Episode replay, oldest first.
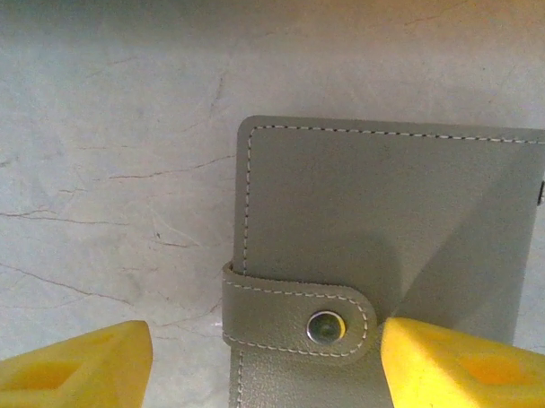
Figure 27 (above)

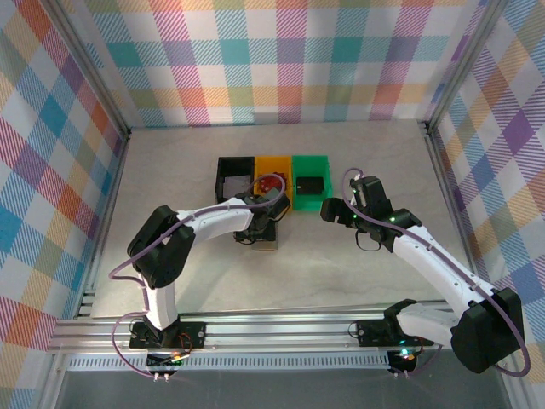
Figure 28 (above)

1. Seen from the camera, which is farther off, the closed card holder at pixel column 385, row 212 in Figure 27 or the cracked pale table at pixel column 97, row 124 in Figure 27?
The cracked pale table is more distant.
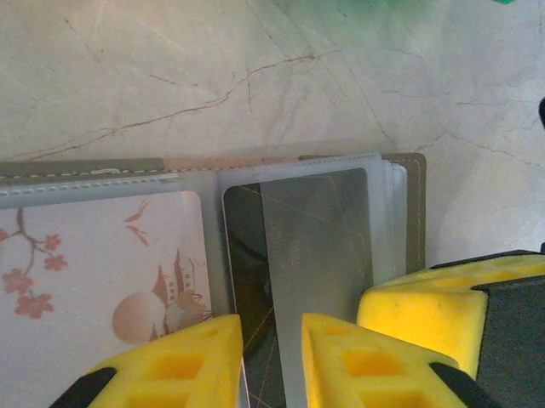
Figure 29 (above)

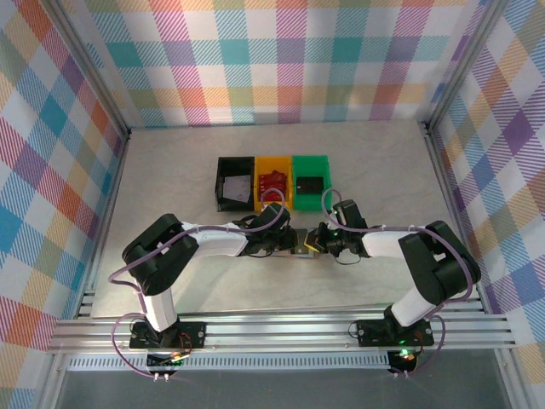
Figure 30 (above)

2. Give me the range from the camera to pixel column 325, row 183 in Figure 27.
Its depth is about 87 millimeters.
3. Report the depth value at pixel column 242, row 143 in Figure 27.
Around 89 millimeters.
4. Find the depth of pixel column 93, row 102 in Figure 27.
About 106 millimeters from the camera.
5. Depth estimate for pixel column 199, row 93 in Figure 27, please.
It's 104 millimeters away.
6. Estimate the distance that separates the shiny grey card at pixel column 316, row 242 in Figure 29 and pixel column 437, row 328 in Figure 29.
I get 43 millimeters.
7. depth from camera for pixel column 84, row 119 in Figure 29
Roughly 80 millimeters from the viewpoint.
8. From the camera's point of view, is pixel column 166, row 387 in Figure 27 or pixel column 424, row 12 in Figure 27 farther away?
Pixel column 166, row 387 in Figure 27 sits farther back.
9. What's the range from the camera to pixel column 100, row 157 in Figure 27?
109 millimeters.
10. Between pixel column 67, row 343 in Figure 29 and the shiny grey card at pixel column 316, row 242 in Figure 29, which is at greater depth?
Looks like the shiny grey card at pixel column 316, row 242 in Figure 29.
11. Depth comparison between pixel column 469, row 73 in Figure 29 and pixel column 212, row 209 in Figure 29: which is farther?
Pixel column 469, row 73 in Figure 29 is more distant.
